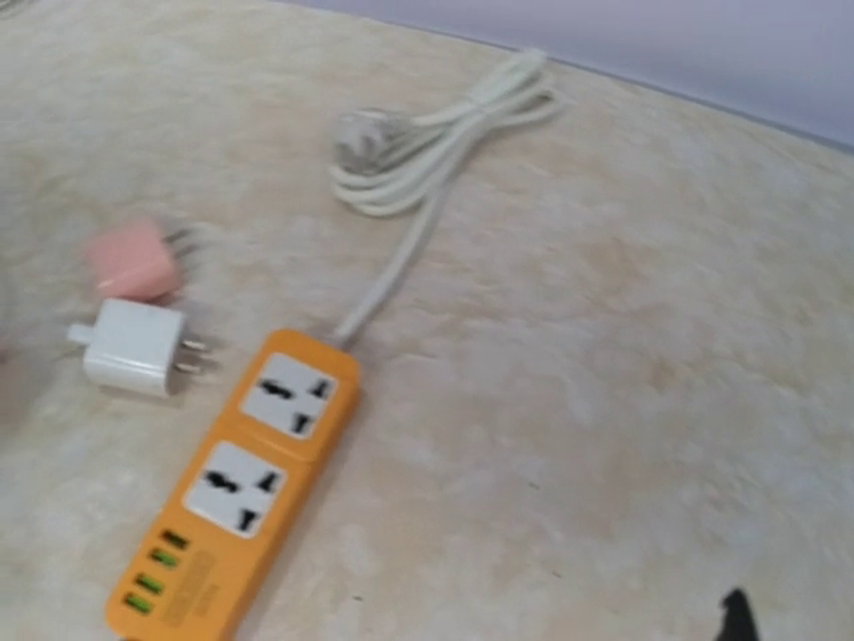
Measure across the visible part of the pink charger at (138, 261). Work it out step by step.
Physical size: about 4.2 cm
Endpoints: (95, 278), (170, 249)
Apparent size = sqrt((170 - 95)^2 + (278 - 249)^2) = 80 px
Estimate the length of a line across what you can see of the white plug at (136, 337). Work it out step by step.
Physical size: about 4.3 cm
Endpoints: (126, 389), (143, 304)
Apparent size = sqrt((143 - 126)^2 + (389 - 304)^2) = 87 px
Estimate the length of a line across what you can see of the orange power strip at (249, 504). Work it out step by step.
Physical size: about 5.2 cm
Endpoints: (187, 469), (289, 527)
Apparent size = sqrt((289 - 187)^2 + (527 - 469)^2) = 117 px
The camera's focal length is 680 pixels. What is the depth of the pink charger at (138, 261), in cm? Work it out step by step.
Distance from the camera = focal length * physical size / apparent size = 680 * 4.2 / 80 = 35.7 cm
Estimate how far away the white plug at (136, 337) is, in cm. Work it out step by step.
Distance from the camera = focal length * physical size / apparent size = 680 * 4.3 / 87 = 33.6 cm
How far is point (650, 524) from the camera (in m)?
0.323
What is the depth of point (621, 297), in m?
0.387
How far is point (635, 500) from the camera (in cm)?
32.8
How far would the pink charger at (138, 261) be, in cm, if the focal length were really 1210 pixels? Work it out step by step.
Distance from the camera = focal length * physical size / apparent size = 1210 * 4.2 / 80 = 63.5 cm
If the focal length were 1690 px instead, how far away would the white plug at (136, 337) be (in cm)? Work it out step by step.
Distance from the camera = focal length * physical size / apparent size = 1690 * 4.3 / 87 = 83.5 cm
